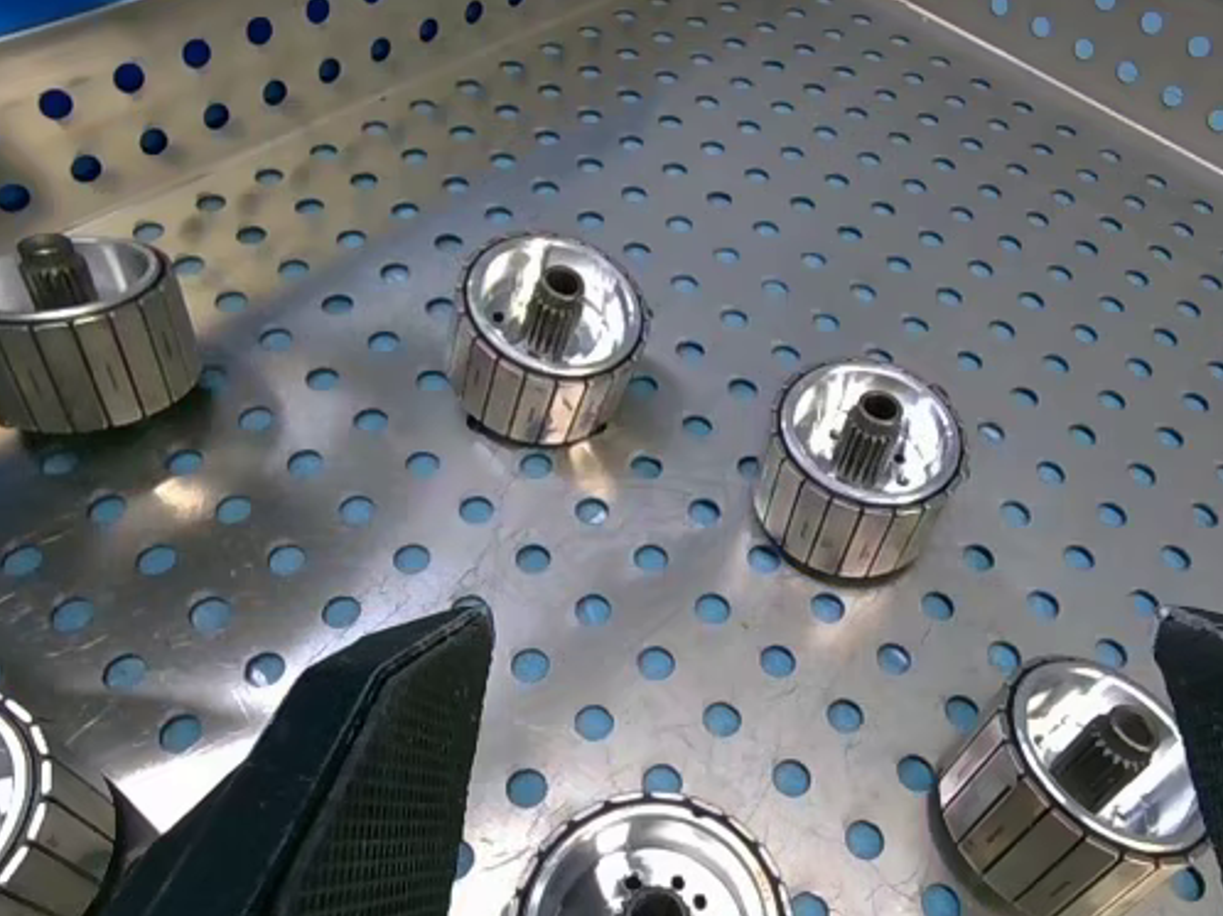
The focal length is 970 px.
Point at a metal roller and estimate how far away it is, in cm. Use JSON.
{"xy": [74, 342], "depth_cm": 16.0}
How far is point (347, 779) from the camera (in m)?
0.067
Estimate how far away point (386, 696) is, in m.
0.076
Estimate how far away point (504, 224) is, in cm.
22.9
